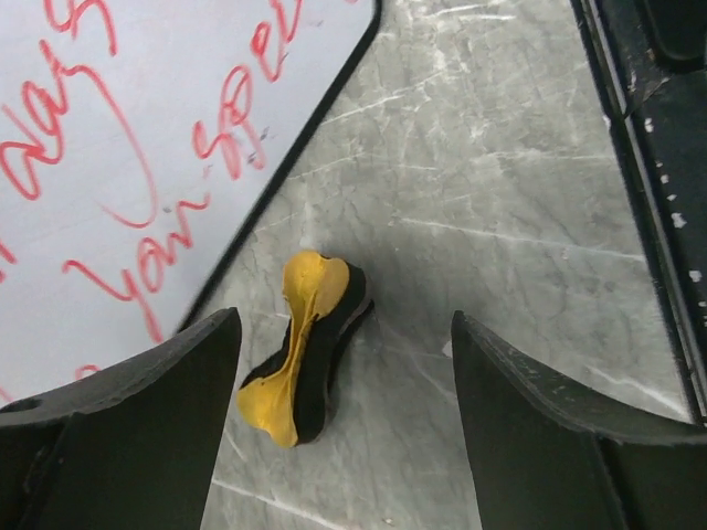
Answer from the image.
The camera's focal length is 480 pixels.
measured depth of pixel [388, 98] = 8.7 in
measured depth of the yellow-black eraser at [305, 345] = 7.0 in
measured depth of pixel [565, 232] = 7.0 in
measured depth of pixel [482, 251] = 7.4 in
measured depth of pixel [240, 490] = 7.9 in
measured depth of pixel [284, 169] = 9.1 in
